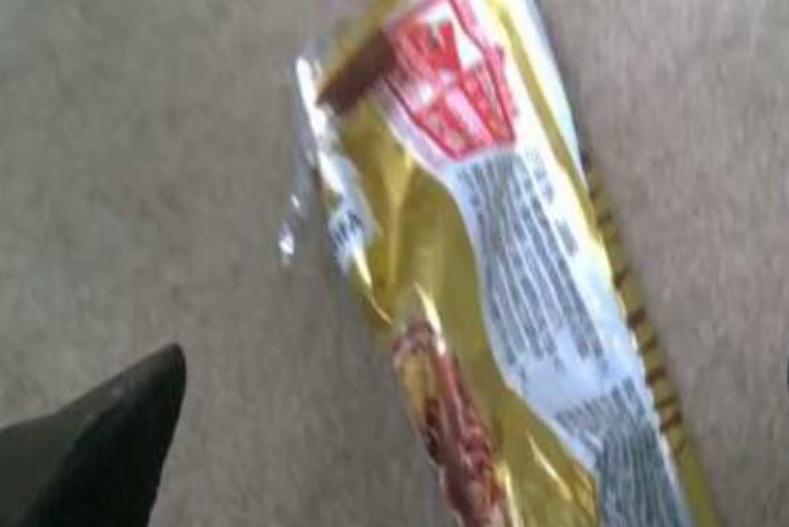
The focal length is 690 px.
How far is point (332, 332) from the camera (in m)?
0.17
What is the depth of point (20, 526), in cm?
7.8
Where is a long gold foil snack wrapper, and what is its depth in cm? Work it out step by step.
Location: (479, 250)
Edge pixels: (411, 412), (649, 325)
Size in the image = sqrt((649 - 411)**2 + (412 - 325)**2) = 253 px
Actual size ~ 5.4 cm
Distance from the camera = focal length * actual size / size in the image = 690 * 5.4 / 253 = 14.7 cm
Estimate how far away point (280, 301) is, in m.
0.18
